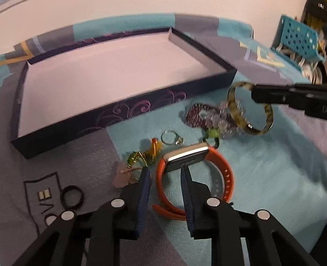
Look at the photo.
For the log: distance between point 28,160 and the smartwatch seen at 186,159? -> 16 cm
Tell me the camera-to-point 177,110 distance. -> 19 cm
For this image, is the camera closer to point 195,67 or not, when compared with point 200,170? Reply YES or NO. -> NO
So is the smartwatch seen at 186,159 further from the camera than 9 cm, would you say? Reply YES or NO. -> YES
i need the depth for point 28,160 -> 13 cm
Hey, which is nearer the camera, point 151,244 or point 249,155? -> point 151,244
